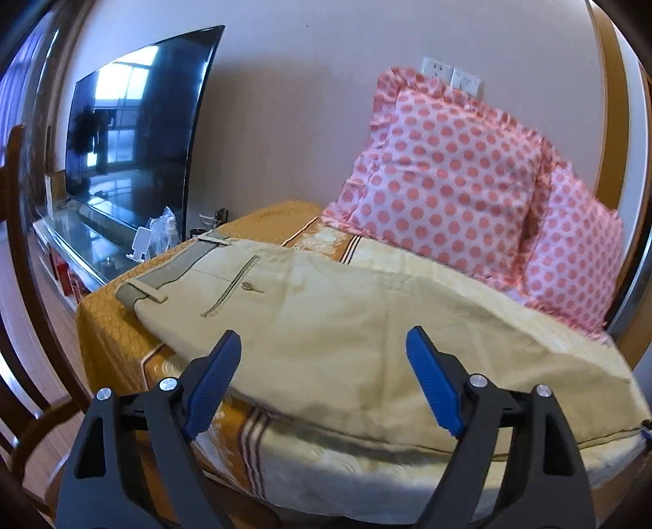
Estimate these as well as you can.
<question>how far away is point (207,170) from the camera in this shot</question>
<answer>Somewhere near 75.0 cm.</answer>
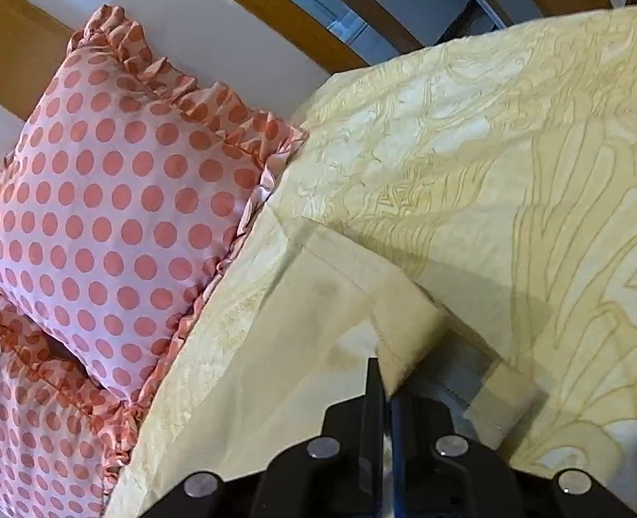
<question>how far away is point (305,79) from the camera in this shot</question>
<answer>Somewhere near 64.1 cm.</answer>
